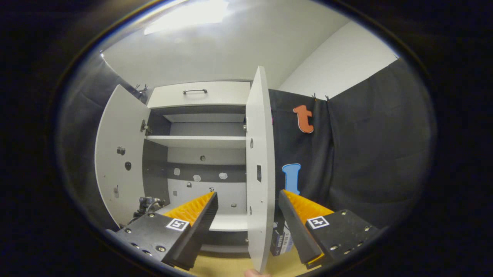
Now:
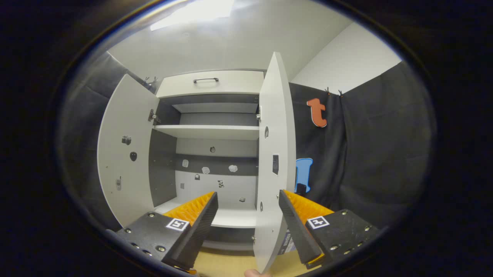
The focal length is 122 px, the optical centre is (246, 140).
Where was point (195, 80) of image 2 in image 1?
[185, 92]
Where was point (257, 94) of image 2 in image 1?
[244, 105]
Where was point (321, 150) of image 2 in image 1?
[308, 155]
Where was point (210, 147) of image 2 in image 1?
[200, 156]
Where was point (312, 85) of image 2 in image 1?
[299, 91]
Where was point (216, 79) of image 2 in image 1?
[205, 90]
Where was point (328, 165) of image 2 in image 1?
[316, 169]
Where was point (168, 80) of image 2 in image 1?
[159, 91]
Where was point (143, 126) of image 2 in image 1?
[136, 136]
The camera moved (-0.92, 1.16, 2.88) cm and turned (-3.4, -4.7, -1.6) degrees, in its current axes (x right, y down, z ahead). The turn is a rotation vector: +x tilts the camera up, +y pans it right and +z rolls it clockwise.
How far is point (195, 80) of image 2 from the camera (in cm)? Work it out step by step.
Match in image 1: (185, 92)
Lens distortion: too large to triangulate
Depth by eye ≈ 45.3 cm
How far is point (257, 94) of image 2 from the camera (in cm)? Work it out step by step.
Match in image 1: (244, 105)
Lens distortion: too large to triangulate
Depth by eye ≈ 45.8 cm
